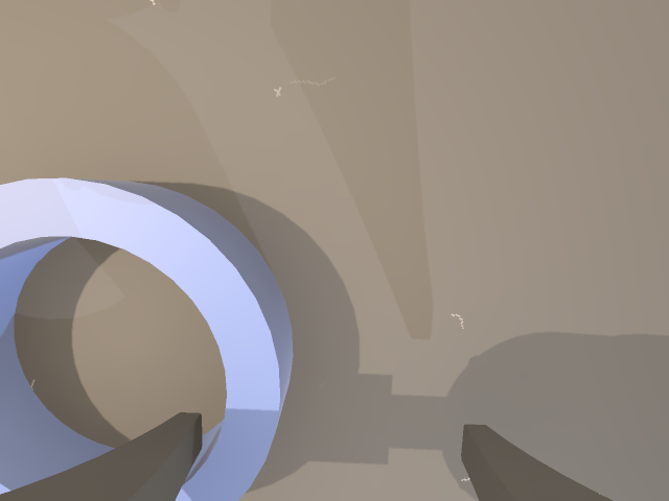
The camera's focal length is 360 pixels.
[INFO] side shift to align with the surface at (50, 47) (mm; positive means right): -79
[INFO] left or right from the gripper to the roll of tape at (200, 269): left
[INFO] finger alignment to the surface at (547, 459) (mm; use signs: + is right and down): [70, 19]
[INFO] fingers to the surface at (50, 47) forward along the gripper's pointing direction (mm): 13
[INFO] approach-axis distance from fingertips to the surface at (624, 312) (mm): 14
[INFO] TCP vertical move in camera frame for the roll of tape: up
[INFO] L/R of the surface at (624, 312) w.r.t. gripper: right
